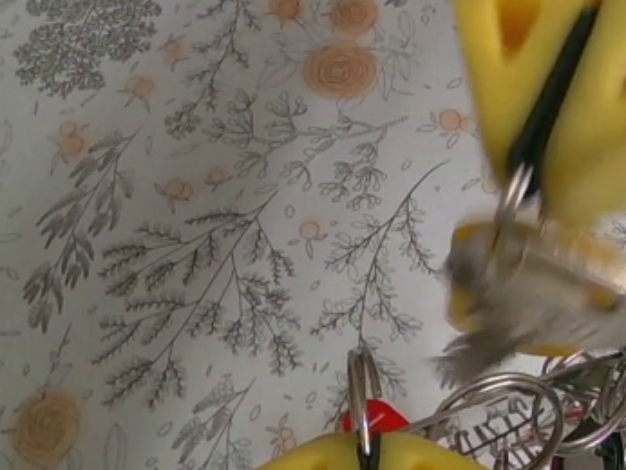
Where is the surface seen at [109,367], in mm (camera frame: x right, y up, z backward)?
(-86, -56, -306)

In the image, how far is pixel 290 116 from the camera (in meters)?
0.361

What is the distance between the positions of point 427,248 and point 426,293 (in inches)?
0.89

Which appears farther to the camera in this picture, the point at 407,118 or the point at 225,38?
the point at 225,38

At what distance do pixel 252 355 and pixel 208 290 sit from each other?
3.7 cm

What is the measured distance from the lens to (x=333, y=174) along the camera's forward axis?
34.4 centimetres

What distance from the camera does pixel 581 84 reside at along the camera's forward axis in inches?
2.43

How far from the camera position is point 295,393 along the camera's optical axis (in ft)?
0.971

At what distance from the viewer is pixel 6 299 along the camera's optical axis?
0.323 metres

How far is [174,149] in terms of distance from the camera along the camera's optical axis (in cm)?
35.6

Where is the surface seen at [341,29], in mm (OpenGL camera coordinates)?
(16, 114, -387)

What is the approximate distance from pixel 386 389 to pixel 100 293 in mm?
134

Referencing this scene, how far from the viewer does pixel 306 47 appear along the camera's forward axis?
1.254ft

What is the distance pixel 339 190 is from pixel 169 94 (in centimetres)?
10.7

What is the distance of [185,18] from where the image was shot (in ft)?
1.297

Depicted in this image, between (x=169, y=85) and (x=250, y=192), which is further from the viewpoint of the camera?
(x=169, y=85)

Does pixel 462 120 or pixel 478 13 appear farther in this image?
pixel 462 120
